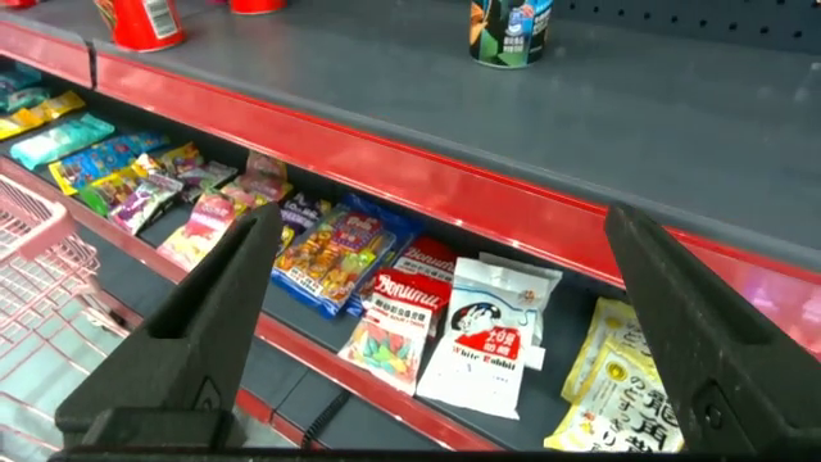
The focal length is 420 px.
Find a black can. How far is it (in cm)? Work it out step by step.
Location: (509, 30)
Endpoints: (468, 34), (547, 34)
Apparent size = 547 - 468 = 79 px
Physical size ≈ 6.7 cm
Depth = focal length · physical size / apparent size = 420 · 6.7 / 79 = 35.6 cm
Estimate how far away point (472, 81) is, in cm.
35.1
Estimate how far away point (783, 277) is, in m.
0.201
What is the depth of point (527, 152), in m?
0.266
